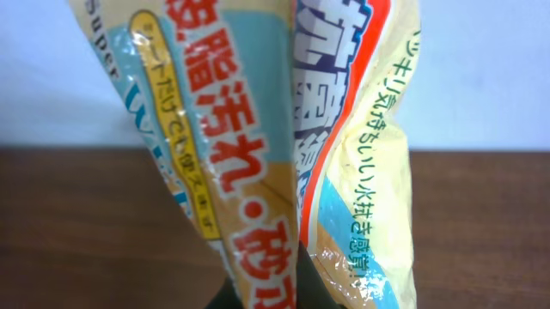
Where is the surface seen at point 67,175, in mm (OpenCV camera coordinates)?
(-298, 32, 401)

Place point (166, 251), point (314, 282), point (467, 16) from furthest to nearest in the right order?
point (166, 251), point (467, 16), point (314, 282)

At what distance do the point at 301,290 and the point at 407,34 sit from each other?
9.4 cm

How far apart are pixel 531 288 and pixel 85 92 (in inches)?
19.37

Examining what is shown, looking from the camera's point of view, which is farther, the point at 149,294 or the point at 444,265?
the point at 149,294

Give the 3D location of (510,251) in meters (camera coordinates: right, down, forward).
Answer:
(0.218, 0.090, 0.254)

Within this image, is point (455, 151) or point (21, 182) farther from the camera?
point (21, 182)

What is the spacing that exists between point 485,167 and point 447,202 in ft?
0.21

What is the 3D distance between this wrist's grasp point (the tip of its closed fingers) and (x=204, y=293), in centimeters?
21.9

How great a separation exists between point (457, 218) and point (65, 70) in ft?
1.46

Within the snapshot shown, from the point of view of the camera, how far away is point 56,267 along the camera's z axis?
31.9cm

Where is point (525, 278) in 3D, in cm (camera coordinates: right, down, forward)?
(21.9, 10.8, 24.0)

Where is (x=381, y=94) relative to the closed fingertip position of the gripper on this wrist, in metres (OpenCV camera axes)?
(0.041, -0.057, 0.008)

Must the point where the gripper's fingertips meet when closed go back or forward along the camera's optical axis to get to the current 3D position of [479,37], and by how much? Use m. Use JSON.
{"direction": "forward", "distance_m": 0.121}

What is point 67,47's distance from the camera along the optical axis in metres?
0.28

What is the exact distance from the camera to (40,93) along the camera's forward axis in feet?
1.13

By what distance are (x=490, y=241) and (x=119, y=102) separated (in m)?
0.42

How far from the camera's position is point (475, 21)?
0.674 feet

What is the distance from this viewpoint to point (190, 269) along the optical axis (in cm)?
29.2

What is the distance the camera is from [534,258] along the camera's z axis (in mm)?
247

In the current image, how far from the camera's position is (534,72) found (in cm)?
23.3

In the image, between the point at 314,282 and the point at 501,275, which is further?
the point at 501,275

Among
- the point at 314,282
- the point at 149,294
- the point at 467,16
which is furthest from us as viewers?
the point at 149,294

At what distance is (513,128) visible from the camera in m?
0.29

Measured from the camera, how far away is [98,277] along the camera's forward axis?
0.30m

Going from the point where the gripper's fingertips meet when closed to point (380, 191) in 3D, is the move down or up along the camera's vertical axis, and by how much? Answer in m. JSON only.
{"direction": "up", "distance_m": 0.021}

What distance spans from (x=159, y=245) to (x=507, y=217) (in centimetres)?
36.3
